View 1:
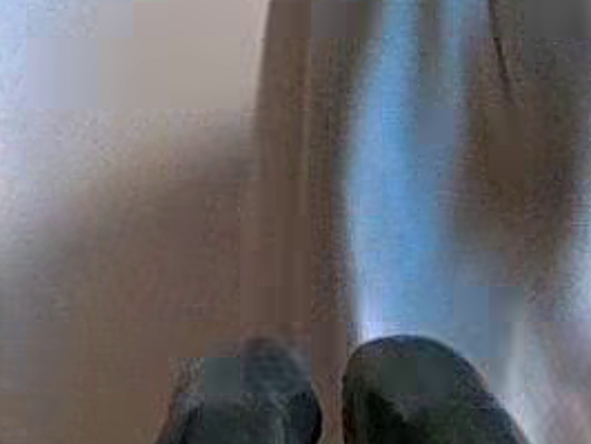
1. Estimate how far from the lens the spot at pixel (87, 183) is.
0.349 m
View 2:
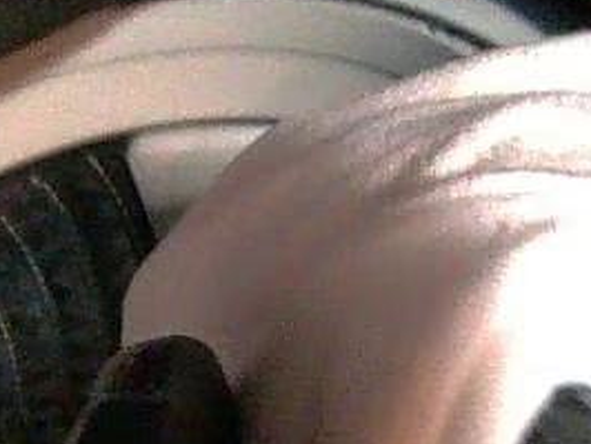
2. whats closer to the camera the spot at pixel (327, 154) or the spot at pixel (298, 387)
The spot at pixel (298, 387)
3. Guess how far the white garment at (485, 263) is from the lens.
0.073 m
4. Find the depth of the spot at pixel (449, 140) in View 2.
0.100 m
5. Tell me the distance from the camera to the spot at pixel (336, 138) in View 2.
0.113 m
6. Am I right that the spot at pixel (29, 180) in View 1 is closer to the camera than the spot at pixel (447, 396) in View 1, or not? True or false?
False
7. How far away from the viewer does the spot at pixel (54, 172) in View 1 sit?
0.348 m
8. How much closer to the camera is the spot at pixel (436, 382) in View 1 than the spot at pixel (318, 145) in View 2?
0.033 m
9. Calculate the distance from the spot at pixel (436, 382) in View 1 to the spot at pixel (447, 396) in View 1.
0.003 m
